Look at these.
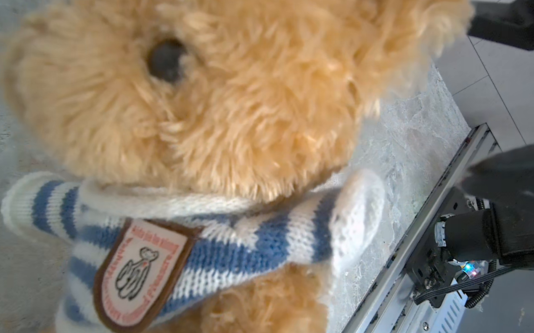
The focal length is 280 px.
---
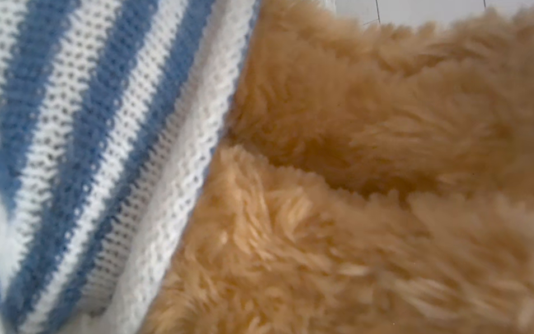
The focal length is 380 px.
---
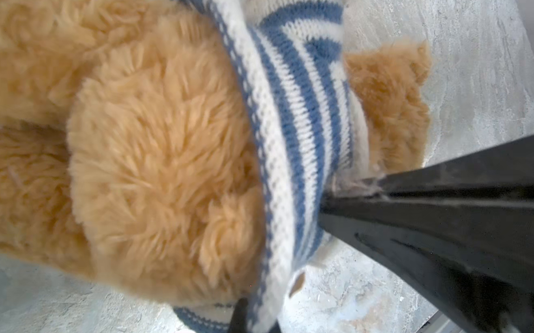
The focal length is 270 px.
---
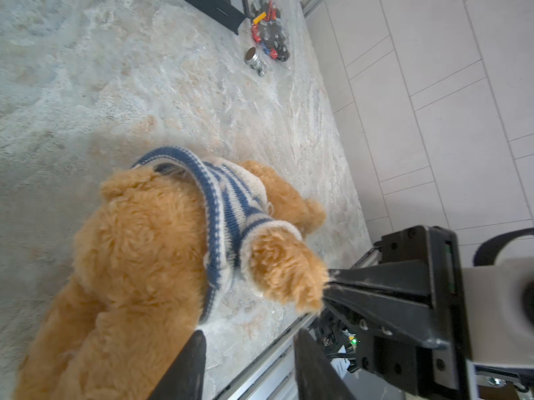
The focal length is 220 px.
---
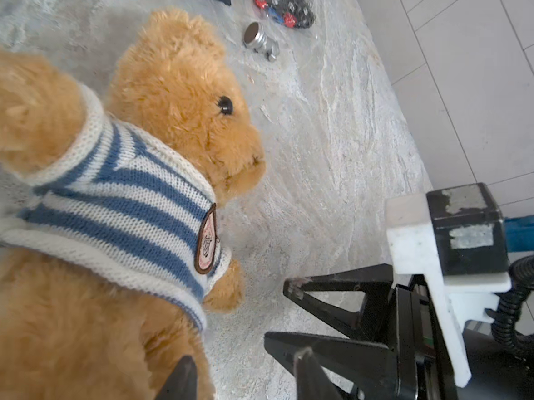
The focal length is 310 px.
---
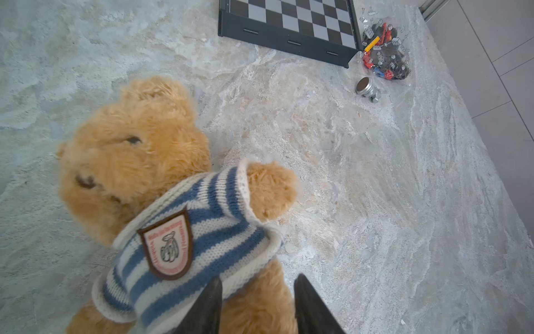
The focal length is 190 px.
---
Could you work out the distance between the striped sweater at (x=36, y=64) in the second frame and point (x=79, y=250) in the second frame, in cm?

3.3

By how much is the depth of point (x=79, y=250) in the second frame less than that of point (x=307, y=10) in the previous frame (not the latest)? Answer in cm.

35.8

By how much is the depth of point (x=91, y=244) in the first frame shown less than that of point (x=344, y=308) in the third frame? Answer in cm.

15.3

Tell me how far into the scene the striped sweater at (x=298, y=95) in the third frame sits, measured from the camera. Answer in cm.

8.8

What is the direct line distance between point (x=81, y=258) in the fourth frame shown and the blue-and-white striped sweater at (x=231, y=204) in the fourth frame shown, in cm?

9.2

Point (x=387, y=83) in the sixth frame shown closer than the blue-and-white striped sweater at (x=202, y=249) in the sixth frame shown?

no

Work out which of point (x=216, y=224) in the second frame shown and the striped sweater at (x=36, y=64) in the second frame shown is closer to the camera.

striped sweater at (x=36, y=64) in the second frame shown

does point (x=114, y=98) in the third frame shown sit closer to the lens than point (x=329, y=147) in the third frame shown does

yes

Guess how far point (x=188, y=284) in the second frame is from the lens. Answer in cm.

7.8

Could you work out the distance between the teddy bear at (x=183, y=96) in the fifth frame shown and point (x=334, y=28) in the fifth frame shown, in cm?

42.7

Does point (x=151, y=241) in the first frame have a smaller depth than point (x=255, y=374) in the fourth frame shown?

yes

